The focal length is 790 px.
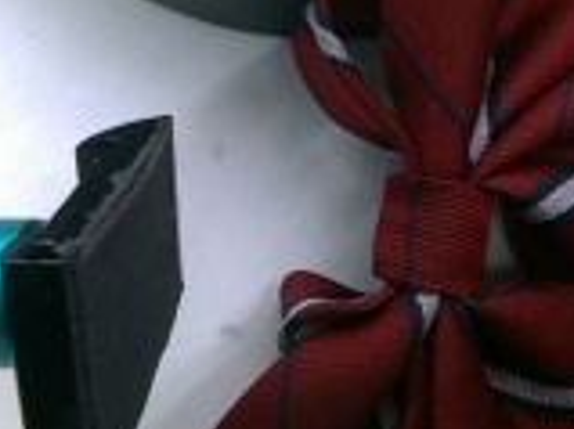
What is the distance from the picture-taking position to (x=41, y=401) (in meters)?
0.073

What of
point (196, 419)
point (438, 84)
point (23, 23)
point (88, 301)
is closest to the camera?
point (88, 301)

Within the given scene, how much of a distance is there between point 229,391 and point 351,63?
5.9cm

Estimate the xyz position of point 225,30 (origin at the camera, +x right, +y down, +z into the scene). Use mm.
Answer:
(-11, -35, 147)

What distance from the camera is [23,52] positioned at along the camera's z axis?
0.498ft

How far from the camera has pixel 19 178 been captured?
0.146 meters

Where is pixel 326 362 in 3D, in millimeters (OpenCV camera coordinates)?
(5, 18, 97)

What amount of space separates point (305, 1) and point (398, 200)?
3.7cm

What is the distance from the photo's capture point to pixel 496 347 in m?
0.100

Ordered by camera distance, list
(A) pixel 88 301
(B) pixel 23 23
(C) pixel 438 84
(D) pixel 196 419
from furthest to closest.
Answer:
(B) pixel 23 23
(D) pixel 196 419
(C) pixel 438 84
(A) pixel 88 301

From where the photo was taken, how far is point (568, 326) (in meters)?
0.095

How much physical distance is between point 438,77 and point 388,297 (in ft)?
0.093

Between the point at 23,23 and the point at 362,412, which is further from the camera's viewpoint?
the point at 23,23

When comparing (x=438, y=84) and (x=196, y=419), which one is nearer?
(x=438, y=84)

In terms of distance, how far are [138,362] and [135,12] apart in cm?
8.4

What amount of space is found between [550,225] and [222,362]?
62mm

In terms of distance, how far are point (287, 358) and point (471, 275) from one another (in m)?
0.025

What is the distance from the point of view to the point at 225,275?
0.137 metres

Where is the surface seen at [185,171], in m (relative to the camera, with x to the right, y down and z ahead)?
(-0.018, -0.008, 0.142)

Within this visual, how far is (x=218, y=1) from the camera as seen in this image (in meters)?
0.135

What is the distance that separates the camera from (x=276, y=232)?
0.137 m

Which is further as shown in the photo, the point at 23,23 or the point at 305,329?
the point at 23,23

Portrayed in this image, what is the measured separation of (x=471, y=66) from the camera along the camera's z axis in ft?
0.314
